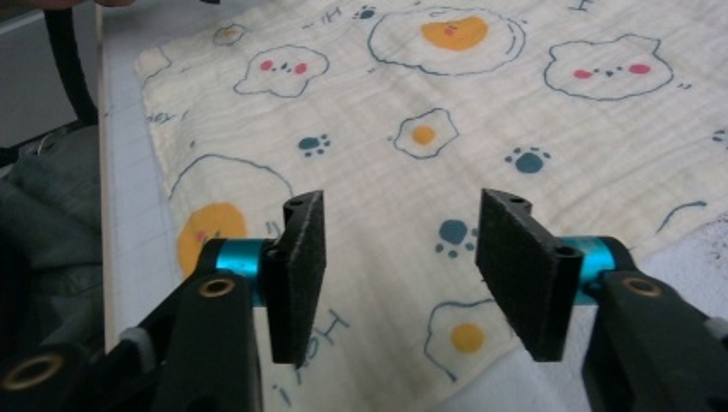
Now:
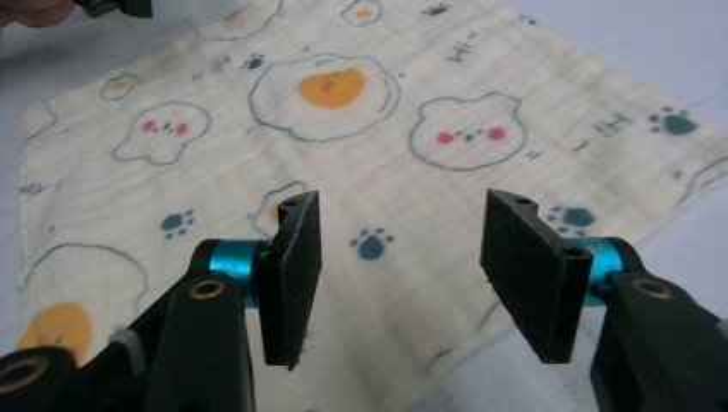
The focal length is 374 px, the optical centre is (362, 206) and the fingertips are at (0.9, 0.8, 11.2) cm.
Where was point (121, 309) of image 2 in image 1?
[270, 210]
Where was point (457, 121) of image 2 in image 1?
[592, 60]
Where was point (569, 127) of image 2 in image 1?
[720, 61]
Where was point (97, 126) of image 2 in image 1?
[213, 66]
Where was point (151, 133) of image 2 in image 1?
[270, 71]
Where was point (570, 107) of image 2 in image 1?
[719, 43]
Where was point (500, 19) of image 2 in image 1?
out of view
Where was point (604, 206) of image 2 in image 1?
out of view
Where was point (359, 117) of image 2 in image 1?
[487, 58]
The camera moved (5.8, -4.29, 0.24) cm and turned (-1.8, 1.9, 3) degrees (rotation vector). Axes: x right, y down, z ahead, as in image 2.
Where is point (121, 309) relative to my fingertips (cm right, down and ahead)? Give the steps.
Match in image 1: (270, 210)
Lens distortion: small
With the camera's turn undone = (270, 210) rotated by (1.8, -1.9, -3) degrees = (257, 203)
Parallax in x = 257 - 121 = 136 px
Pixels from centre = 257 - 362 = -105 px
Depth = (focal length × move right - pixels from centre × move ahead) / parallax = (374 × 5.8 - (-105) × 0.24) / 136 = (2169.2 - (-25.2)) / 136 = 2194.4 / 136 = 16.1 cm
Right of the camera ≈ -10.5 cm
Down from the camera ≈ 4.5 cm
Offset = (right, down, depth) - fingertips = (-10.5, 4.5, 16.1) - (0.9, 0.8, 11.2) = (-11.4, 3.7, 4.9) cm
Would closing now pinch that exact spot? no
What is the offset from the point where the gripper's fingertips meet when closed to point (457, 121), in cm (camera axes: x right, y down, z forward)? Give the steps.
Match in image 1: (592, 60)
Lens distortion: small
With the camera's turn undone = (592, 60) rotated by (1.8, -1.9, -3) degrees = (570, 38)
Parallax in x = 570 - 457 = 113 px
Pixels from centre = 570 - 362 = 208 px
Depth = (focal length × move right - pixels from centre × move ahead) / parallax = (374 × 5.8 - 208 × 0.24) / 113 = (2169.2 - 49.92) / 113 = 2119.28 / 113 = 18.8 cm
Right of the camera = (x - centre x) × depth / focal length = (457 - 362) × 18.8 / 374 = 4.8 cm
Down from the camera = (y - centre y) × depth / focal length = (121 - 206) × 18.8 / 374 = -4.3 cm
Offset = (right, down, depth) - fingertips = (4.8, -4.3, 18.8) - (0.9, 0.8, 11.2) = (3.9, -5.1, 7.6) cm
Would closing now pinch that exact spot? no
